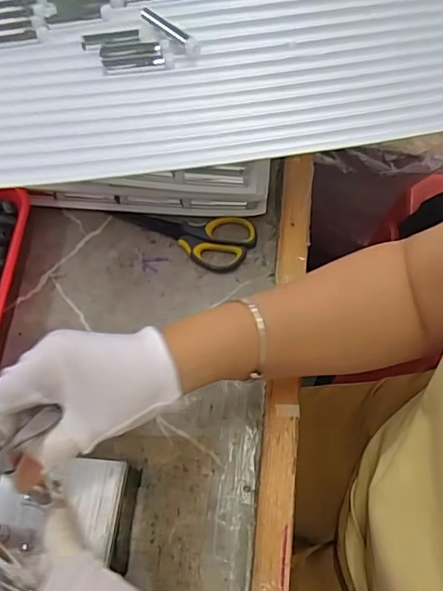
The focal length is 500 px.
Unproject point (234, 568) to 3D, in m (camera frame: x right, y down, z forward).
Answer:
(0.011, 0.213, 0.359)

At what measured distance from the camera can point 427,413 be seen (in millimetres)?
339

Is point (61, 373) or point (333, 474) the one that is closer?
point (61, 373)

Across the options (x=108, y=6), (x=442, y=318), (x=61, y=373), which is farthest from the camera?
(x=108, y=6)

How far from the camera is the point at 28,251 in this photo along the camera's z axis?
1.724 feet

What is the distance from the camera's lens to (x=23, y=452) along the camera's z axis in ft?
0.939

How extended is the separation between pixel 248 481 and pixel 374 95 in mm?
351

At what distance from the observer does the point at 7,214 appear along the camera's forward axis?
51.7 centimetres

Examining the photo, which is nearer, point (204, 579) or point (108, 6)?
point (204, 579)

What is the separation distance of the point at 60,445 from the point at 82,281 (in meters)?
0.241

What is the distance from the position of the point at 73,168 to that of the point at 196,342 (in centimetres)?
18.5

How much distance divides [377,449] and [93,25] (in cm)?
47.9

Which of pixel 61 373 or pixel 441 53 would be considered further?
pixel 441 53

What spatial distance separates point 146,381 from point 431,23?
446mm

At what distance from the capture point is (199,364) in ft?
1.084

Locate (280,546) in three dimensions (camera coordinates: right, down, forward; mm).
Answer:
(45, 191, 347)

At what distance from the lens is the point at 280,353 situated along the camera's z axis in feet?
1.132

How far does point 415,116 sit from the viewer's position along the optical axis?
0.430 m

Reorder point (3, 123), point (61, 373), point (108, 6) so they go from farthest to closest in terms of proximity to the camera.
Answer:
1. point (108, 6)
2. point (3, 123)
3. point (61, 373)

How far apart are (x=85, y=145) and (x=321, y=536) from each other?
43.7 cm

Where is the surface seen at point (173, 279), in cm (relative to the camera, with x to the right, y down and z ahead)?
(-4.3, -0.7, 50.2)

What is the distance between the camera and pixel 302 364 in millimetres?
356

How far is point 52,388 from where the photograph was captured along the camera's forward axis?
29.0 centimetres
